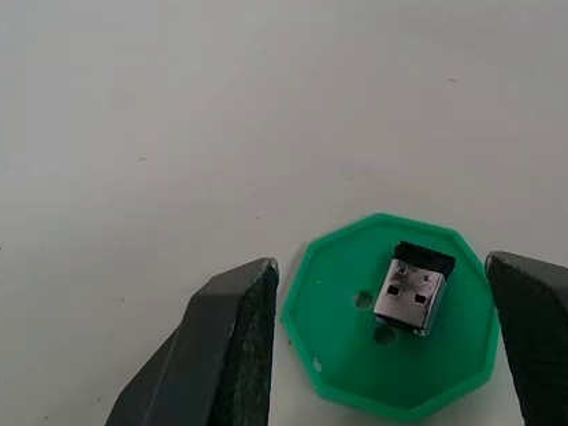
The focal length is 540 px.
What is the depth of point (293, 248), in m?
0.142
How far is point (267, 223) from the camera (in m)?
0.148
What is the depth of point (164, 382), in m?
0.063
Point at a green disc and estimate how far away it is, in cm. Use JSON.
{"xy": [397, 376], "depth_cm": 11.2}
